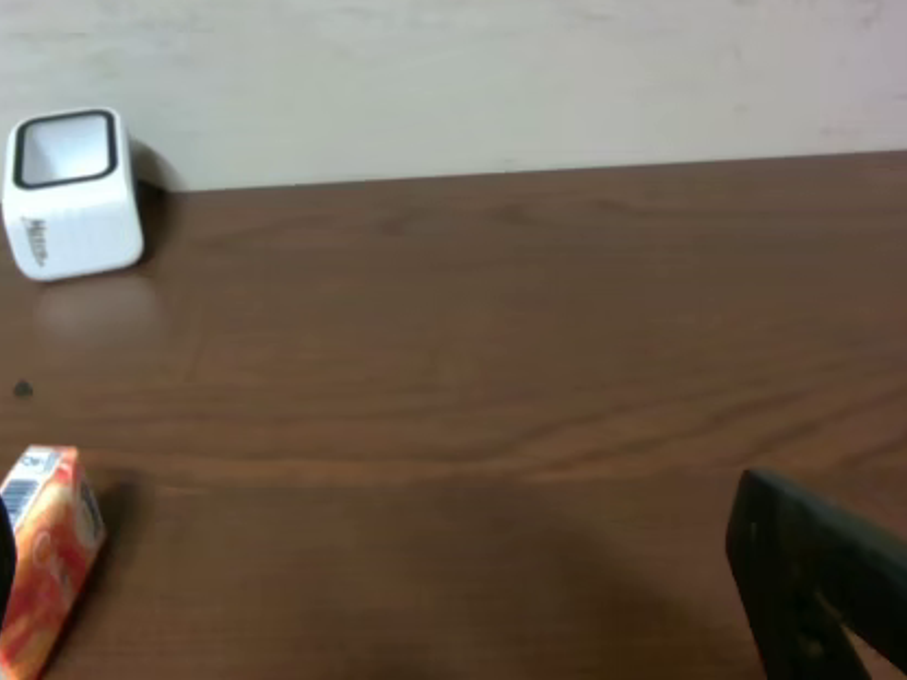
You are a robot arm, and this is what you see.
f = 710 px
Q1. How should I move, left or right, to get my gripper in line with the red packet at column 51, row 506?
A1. It's left for the red packet at column 51, row 506.

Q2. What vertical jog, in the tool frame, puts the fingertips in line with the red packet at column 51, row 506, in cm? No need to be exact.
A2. It's 11 cm down in the gripper's frame.

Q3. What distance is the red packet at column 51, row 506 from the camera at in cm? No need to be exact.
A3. Its depth is about 25 cm.

